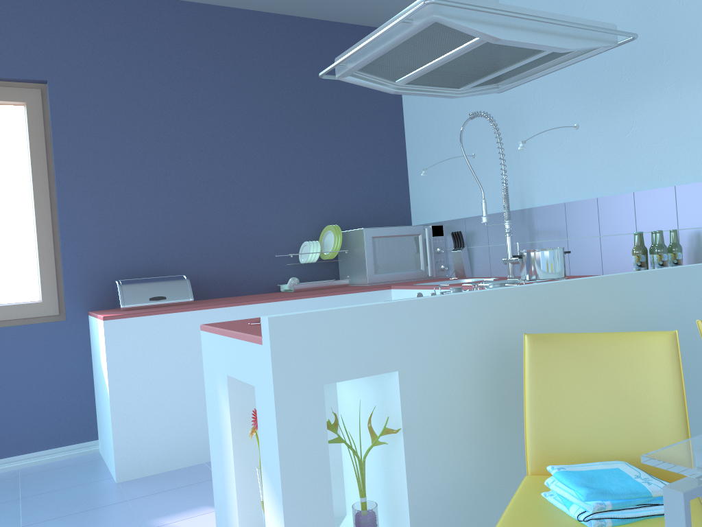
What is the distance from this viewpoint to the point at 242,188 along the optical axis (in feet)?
12.1

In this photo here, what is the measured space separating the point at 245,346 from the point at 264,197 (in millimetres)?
2290

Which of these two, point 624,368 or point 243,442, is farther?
point 243,442

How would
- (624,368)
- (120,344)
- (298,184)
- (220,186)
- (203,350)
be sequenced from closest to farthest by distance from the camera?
(624,368) → (203,350) → (120,344) → (220,186) → (298,184)

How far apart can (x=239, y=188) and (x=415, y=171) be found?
1.25 metres

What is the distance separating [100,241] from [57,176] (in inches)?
15.6

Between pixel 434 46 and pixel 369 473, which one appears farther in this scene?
pixel 434 46

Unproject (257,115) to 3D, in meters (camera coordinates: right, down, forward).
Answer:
(-0.58, -0.91, 3.75)

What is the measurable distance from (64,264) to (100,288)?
22 cm

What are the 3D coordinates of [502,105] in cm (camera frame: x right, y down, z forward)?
(85, -89, 343)

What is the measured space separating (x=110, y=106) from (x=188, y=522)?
7.34 ft

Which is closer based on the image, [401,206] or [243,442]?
[243,442]

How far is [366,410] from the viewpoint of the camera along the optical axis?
68.3 inches

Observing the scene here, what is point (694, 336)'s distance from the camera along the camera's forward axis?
220 cm

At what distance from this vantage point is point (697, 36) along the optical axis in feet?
8.06

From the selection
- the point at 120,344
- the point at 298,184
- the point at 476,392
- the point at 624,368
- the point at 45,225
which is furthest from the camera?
the point at 298,184

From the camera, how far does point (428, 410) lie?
1.62 meters

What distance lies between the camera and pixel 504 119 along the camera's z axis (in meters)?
3.42

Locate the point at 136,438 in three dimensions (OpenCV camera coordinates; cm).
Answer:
(-98, 80, 277)

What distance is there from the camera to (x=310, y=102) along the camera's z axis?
3.93 m

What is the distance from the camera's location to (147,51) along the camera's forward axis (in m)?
3.44

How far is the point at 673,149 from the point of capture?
2577 millimetres

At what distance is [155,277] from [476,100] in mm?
2104
